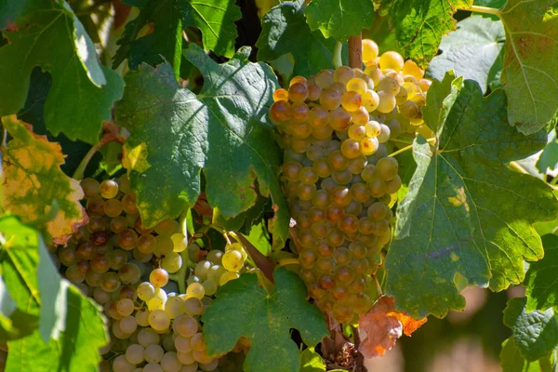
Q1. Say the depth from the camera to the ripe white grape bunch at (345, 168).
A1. about 78.4 cm

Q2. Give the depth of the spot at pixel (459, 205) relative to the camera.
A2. about 80.3 cm

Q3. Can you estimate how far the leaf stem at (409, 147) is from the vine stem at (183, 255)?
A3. about 18.1 cm

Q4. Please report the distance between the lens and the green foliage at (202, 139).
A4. about 77.6 cm

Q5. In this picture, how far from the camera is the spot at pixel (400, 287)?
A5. about 78.2 cm

